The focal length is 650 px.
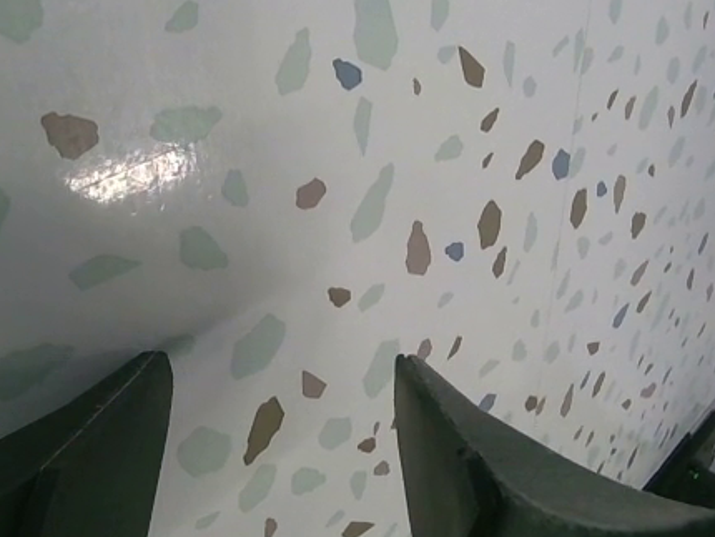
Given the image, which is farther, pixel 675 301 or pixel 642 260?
pixel 675 301

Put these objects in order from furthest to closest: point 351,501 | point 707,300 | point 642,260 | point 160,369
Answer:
1. point 707,300
2. point 642,260
3. point 351,501
4. point 160,369

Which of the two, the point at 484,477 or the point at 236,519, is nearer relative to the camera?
the point at 484,477

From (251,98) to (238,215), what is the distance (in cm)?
2.7

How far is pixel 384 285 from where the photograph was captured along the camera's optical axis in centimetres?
20.2

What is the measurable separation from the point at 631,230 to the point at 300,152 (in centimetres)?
24.0

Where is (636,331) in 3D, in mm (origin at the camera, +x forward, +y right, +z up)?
(401, 167, -38)

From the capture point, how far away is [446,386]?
12.2 cm

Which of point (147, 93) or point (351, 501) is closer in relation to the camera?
point (147, 93)

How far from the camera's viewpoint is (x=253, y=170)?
0.494ft

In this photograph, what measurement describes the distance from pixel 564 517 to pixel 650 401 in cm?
46.7

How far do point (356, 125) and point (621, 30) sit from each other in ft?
0.496

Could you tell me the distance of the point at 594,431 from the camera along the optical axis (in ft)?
1.330

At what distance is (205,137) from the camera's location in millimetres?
138

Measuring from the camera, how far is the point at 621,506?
0.224ft

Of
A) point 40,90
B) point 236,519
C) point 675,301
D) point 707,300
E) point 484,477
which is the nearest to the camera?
point 484,477

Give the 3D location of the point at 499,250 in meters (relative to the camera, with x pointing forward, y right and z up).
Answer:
(0.248, 0.053, 0.007)

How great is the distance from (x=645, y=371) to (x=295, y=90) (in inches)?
14.89

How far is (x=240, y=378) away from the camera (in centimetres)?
16.9

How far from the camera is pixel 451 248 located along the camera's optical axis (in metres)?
0.223

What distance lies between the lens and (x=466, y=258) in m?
0.233

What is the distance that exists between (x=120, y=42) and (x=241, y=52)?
2.8cm

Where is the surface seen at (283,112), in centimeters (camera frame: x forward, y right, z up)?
(15.1, -1.8, 3.7)
